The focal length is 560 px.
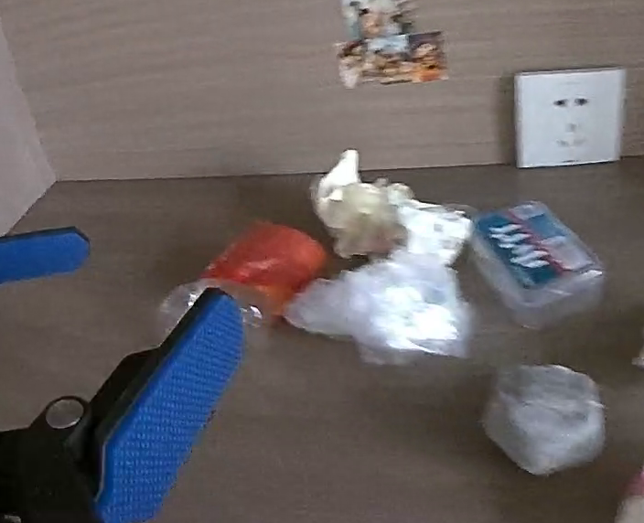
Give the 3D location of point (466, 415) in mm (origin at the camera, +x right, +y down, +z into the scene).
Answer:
(72, 84, 285)

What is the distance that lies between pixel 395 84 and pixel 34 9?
1.224ft

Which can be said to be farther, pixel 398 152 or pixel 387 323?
pixel 398 152

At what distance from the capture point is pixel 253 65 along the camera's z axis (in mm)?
453

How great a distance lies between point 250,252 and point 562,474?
22.4 cm

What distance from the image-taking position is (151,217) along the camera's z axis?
0.510 m

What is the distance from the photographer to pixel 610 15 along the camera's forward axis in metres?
0.346

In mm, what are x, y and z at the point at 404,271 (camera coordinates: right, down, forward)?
(43, 5, 297)

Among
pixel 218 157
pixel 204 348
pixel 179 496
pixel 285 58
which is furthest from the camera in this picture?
pixel 218 157

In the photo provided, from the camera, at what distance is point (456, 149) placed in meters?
0.458

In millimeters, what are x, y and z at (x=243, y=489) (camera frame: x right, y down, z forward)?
(-47, 121, 281)

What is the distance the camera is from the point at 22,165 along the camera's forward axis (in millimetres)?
558

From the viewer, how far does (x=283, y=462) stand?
29.0 cm

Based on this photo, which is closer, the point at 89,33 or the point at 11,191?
the point at 89,33

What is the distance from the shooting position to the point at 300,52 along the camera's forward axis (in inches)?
17.09

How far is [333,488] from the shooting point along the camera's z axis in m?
0.271

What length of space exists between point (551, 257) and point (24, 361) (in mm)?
384

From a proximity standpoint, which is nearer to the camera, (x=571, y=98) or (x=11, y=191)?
(x=571, y=98)

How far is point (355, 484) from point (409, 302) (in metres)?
0.100

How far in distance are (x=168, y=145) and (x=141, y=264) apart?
0.452ft

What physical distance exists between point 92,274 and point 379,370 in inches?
10.61

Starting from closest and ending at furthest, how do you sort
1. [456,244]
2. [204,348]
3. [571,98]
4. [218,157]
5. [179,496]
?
[204,348] < [179,496] < [456,244] < [571,98] < [218,157]

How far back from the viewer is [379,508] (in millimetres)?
257
